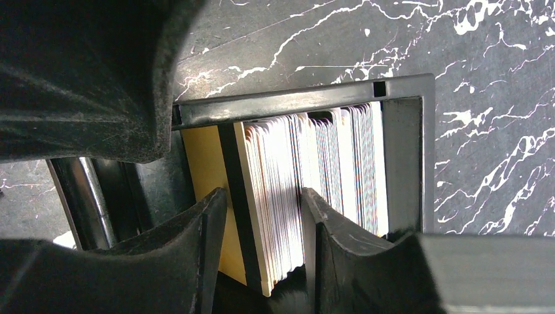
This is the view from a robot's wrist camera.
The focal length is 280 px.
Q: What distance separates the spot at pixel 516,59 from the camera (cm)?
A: 27.2 centimetres
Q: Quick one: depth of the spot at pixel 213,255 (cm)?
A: 12.5 centimetres
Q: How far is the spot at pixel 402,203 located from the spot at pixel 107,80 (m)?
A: 0.158 metres
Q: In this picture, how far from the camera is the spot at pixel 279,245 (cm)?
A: 14.7 centimetres
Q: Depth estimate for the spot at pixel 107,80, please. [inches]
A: 2.1 inches
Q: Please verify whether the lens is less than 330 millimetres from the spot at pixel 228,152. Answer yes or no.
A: yes
